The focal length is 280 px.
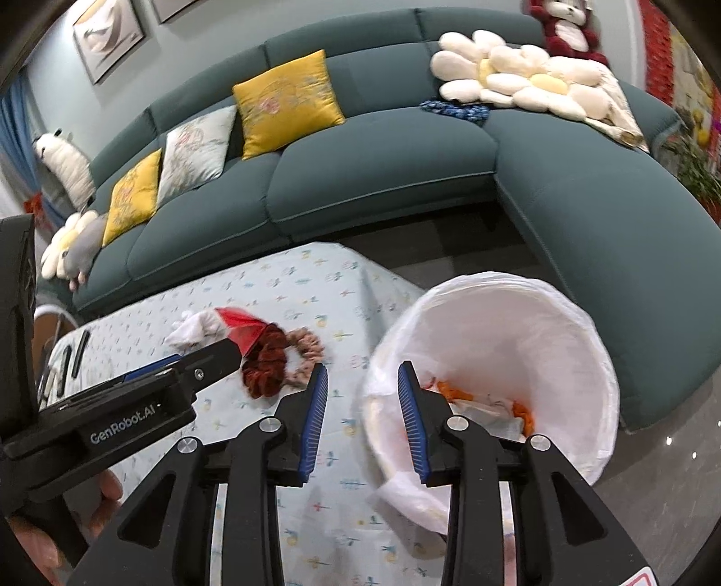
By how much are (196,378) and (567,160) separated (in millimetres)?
806

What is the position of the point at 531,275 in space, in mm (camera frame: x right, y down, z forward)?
(574, -95, 818)

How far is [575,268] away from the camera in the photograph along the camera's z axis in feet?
1.341

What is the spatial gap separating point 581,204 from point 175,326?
0.811 m

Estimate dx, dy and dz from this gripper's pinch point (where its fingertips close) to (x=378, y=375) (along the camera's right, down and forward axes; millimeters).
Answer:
(14, 29, 120)

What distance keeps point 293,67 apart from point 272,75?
0.092 metres

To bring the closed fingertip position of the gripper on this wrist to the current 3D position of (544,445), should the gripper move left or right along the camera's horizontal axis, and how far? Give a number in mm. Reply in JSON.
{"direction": "right", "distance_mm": 55}

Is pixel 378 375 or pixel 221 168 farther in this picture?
pixel 221 168

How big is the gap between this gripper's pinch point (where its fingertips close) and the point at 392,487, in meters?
0.125

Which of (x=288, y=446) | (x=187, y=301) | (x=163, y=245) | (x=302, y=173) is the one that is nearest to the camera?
(x=288, y=446)

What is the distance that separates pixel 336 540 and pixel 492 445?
224 mm

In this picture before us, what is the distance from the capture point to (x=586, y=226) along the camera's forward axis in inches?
15.47

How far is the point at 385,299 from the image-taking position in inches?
16.58

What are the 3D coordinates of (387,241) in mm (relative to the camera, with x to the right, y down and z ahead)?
(96, -235, 1042)

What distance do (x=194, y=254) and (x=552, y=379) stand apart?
101.0cm

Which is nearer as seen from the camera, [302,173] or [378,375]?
[378,375]

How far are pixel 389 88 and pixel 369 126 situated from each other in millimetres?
334

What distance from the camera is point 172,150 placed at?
0.899 metres

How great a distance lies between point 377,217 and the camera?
0.827 meters

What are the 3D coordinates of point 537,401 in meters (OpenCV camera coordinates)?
(0.255, 0.143, 0.330)

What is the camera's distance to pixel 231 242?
811 mm

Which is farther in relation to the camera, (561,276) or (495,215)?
(495,215)

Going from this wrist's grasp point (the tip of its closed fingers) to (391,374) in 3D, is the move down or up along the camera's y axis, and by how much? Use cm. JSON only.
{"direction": "down", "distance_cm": 3.0}

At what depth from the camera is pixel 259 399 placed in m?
0.299

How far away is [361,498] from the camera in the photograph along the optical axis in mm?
211

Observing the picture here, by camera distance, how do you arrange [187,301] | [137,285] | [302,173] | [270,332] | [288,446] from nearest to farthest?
[288,446] → [270,332] → [187,301] → [302,173] → [137,285]

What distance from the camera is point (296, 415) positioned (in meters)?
0.090
